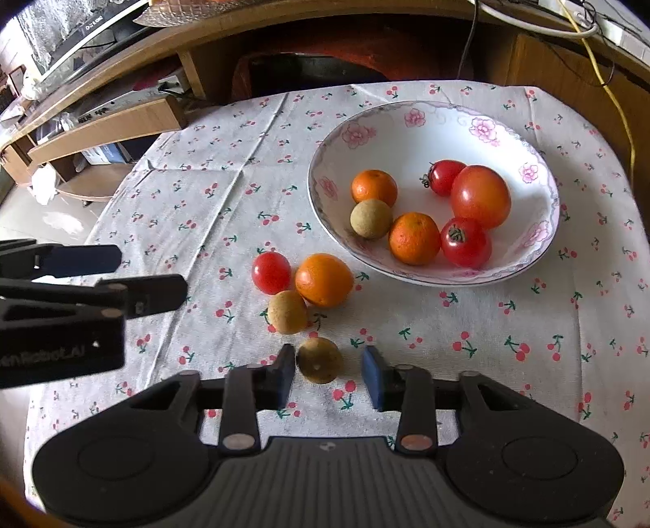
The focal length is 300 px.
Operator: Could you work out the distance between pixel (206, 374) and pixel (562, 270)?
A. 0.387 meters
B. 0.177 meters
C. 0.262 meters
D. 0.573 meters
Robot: C. 0.262 meters
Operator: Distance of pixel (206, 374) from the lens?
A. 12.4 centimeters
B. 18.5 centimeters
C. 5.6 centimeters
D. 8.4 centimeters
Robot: B. 18.5 centimeters
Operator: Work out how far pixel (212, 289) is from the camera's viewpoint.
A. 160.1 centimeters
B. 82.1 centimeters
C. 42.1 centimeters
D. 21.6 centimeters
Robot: D. 21.6 centimeters
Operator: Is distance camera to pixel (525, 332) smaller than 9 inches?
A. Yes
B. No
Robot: A. Yes
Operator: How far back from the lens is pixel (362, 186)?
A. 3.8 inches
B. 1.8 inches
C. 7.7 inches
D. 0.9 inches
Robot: C. 7.7 inches
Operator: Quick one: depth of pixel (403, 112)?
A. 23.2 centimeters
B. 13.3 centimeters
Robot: A. 23.2 centimeters
